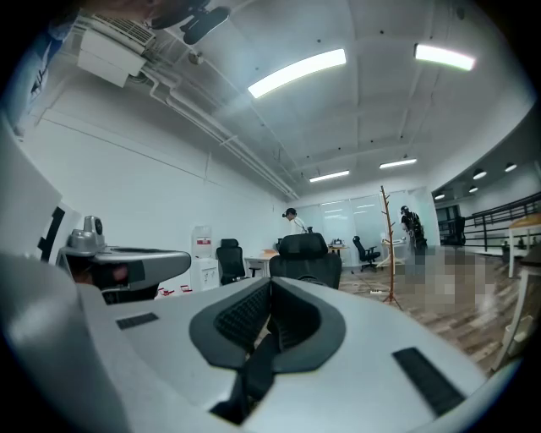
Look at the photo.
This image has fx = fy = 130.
Q: For the log: distance between the surface at 200,270 and the chair near 304,254?
A: It comes to 1.25 m.
Q: distance from camera to the chair near 304,254?
A: Roughly 0.86 m from the viewpoint.
Q: Which of the surface at 200,270 or the surface at 330,229 is the shorter distance from the camera?
A: Going with the surface at 200,270.
Q: Judging by depth only, is the surface at 193,180 nearer to the viewer than the surface at 288,104?
A: Yes.
Q: How far does the camera sit from the surface at 300,111?
A: Maybe 2.18 m.
Q: When you look at this picture and think about how far things are from the camera, which would you say is nearer, the surface at 290,161 or the surface at 219,205?
A: The surface at 219,205, it seems.
